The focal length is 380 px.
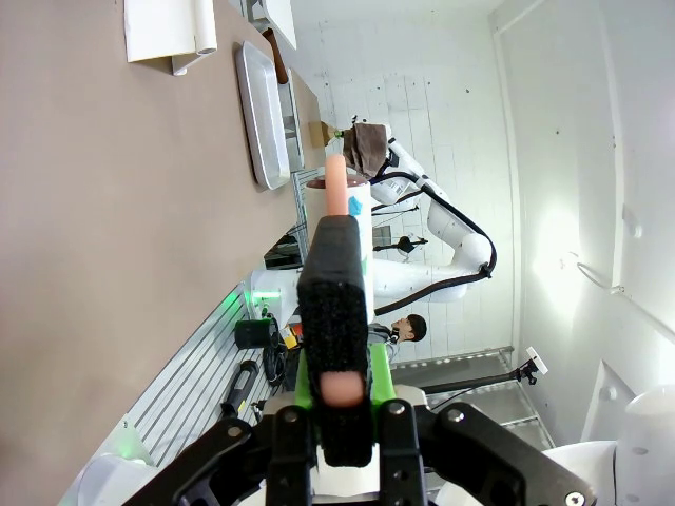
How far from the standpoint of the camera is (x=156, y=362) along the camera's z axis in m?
0.39

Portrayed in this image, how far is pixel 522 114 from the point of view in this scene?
3.17m

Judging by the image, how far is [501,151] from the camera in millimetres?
3682

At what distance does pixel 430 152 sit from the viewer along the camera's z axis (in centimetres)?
374.3

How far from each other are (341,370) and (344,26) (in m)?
4.11

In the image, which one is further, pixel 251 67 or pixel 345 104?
pixel 345 104

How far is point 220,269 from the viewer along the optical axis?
1.966 ft

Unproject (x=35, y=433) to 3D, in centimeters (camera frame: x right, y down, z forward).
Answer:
(-22.7, 11.8, 19.4)

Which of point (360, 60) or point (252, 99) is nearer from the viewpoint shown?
point (252, 99)

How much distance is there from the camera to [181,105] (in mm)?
487

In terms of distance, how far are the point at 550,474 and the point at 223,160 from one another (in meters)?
0.68

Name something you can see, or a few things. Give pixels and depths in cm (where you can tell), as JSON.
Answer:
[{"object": "tray", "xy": [263, 115]}, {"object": "white stand", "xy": [170, 31], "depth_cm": 35.9}, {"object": "table", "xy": [115, 273], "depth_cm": 33.0}]

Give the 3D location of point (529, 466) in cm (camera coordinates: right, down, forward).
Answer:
(4.6, 4.8, 7.8)

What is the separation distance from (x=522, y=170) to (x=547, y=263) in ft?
3.21

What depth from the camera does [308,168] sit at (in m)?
2.37

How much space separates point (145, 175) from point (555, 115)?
10.330ft

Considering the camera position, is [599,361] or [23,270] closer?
[23,270]

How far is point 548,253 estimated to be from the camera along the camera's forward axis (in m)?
3.17
